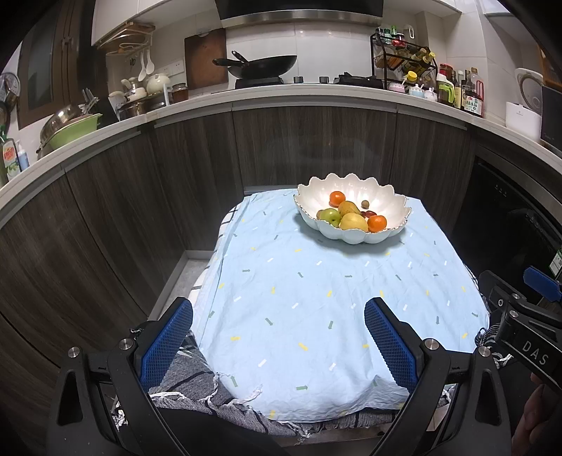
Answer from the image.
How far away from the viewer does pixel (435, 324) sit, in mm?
262 millimetres
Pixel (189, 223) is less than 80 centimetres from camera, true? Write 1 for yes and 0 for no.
0
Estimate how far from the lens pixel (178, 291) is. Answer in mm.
958 millimetres
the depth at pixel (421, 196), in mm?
760 millimetres
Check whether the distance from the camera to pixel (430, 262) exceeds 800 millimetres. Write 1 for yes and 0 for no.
0
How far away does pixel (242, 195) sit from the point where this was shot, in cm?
85.5 centimetres
